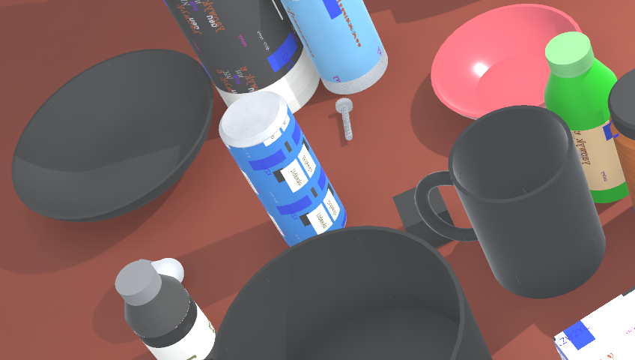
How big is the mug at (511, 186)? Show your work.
Physical size ≈ 13.4 cm
Endpoints: (456, 139), (600, 262)
Size in pixels = √((600 − 456)² + (262 − 139)²) = 189 px
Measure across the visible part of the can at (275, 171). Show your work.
Physical size ≈ 5.2 cm
Endpoints: (250, 185), (312, 151)
Size in pixels = √((312 − 250)² + (185 − 151)²) = 71 px
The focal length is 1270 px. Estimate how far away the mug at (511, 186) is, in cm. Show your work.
Depth = focal length × physical size / size in pixels = 1270 × 13.4 / 189 = 90.0 cm
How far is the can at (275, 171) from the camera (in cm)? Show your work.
Depth = focal length × physical size / size in pixels = 1270 × 5.2 / 71 = 93.0 cm
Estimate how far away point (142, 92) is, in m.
1.17
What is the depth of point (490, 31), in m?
1.04
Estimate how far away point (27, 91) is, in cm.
126.0
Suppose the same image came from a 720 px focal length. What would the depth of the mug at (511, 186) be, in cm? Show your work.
Depth = focal length × physical size / size in pixels = 720 × 13.4 / 189 = 51.0 cm
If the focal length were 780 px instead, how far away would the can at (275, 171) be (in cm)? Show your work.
Depth = focal length × physical size / size in pixels = 780 × 5.2 / 71 = 57.1 cm
